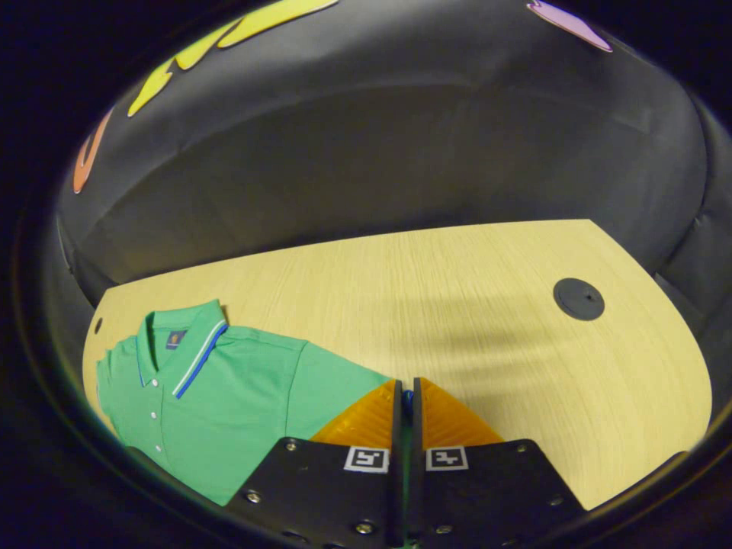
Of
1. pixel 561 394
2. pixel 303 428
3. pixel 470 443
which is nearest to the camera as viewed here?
pixel 470 443

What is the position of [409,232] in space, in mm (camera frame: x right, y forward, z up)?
(46, 261, 53)

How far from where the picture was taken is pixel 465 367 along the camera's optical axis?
0.134 m

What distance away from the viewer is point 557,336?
130mm

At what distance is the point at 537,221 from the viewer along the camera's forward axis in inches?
9.51

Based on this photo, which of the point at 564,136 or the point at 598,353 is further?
the point at 564,136

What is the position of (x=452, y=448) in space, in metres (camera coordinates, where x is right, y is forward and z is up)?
(0.026, 0.058, -0.066)

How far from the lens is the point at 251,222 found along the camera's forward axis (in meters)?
0.274

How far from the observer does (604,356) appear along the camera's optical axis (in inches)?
4.05

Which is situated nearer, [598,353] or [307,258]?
[598,353]

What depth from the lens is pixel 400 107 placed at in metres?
0.176

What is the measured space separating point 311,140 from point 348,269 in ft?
0.491

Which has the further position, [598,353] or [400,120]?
[400,120]

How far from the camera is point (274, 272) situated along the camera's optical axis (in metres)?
0.251

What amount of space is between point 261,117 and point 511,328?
0.303 meters

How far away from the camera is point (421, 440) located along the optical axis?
0.073 m

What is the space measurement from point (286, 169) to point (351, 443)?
0.850 ft

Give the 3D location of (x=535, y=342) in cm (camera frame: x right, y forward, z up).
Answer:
(11.4, 13.2, -5.3)

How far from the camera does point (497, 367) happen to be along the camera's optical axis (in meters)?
0.128

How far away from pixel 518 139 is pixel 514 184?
0.219ft

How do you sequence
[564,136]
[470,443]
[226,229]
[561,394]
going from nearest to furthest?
[470,443] < [561,394] < [564,136] < [226,229]

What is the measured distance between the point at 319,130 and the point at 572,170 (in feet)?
0.981

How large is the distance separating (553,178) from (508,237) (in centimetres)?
12.1
